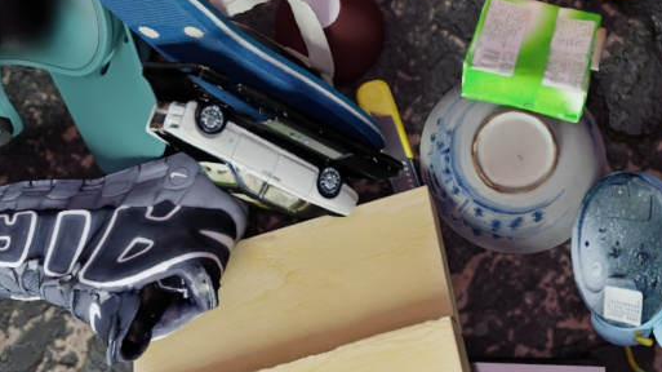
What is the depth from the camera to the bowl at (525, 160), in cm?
91.8
